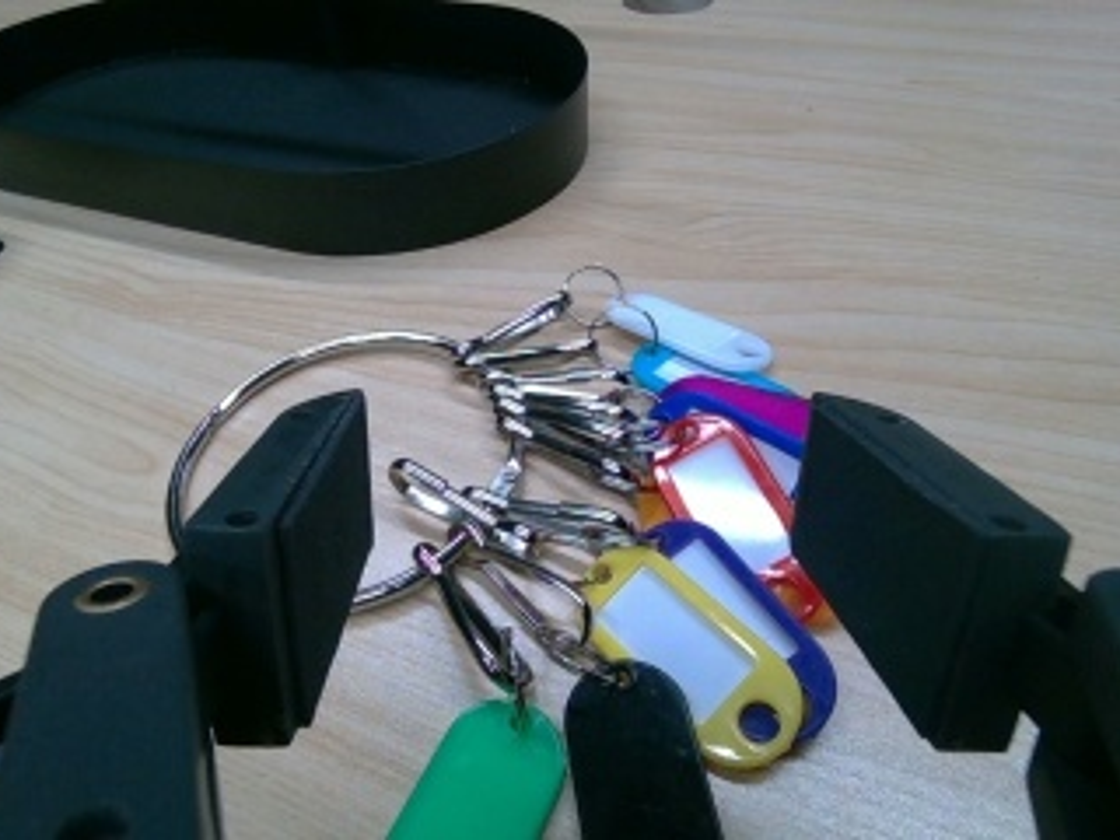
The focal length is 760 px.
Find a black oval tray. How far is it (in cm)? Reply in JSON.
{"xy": [358, 131], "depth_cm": 31.6}
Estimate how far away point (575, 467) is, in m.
0.175
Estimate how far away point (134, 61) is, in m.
0.392
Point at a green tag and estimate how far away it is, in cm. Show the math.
Location: (488, 789)
Edge pixels: (425, 770), (565, 770)
Apparent span = 565 − 425 = 140 px
True span ≈ 2.3 cm
Depth = focal length × true span ÷ apparent span = 760 × 2.3 ÷ 140 = 12.5 cm
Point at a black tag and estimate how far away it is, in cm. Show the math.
Location: (642, 789)
Edge pixels: (570, 767), (698, 746)
Apparent span = √((698 − 570)² + (767 − 746)²) = 130 px
True span ≈ 2.1 cm
Depth = focal length × true span ÷ apparent span = 760 × 2.1 ÷ 130 = 12.3 cm
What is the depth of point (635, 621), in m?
0.140
